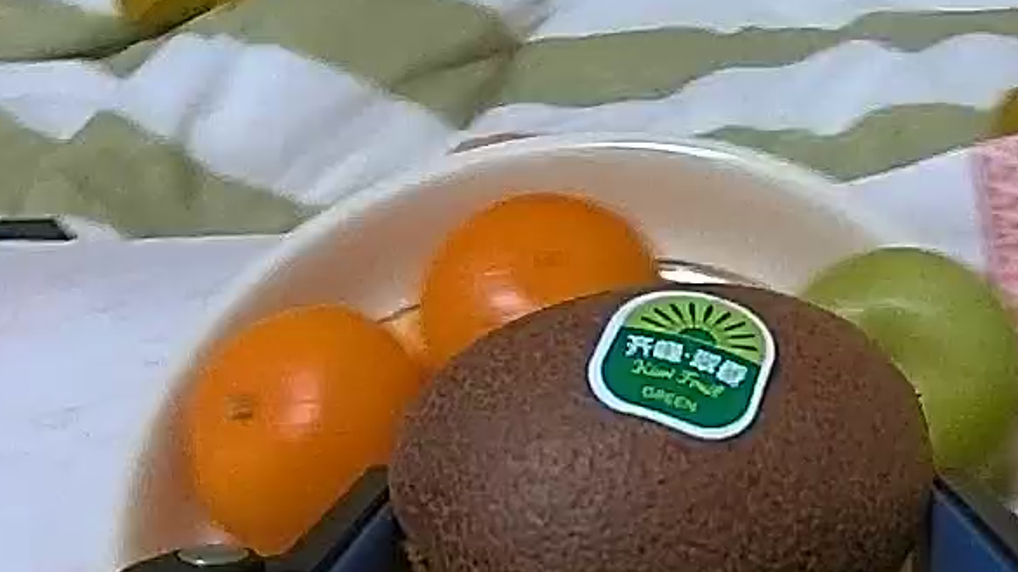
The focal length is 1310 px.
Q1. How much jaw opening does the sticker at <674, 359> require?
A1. About 0.017 m, judging by the image.

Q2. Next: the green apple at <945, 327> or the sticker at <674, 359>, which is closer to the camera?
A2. Pretty sure it's the sticker.

